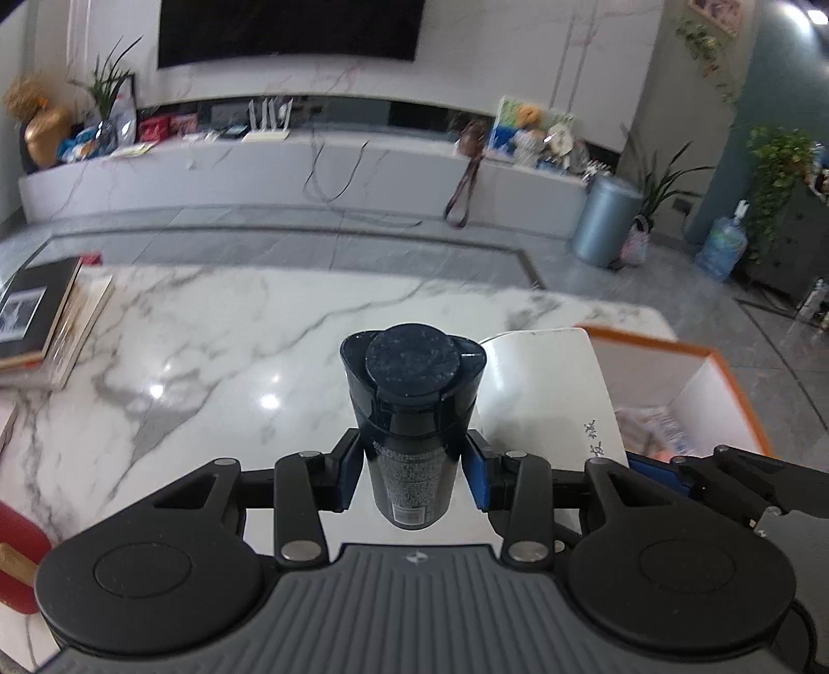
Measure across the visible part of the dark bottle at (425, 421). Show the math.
Actual size ≈ 3.5 cm
Endpoints: (361, 437), (472, 411)
Size in pixels = √((472 − 361)² + (437 − 411)²) = 114 px
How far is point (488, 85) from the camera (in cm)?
145.1
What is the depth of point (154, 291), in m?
0.452
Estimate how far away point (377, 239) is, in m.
1.448
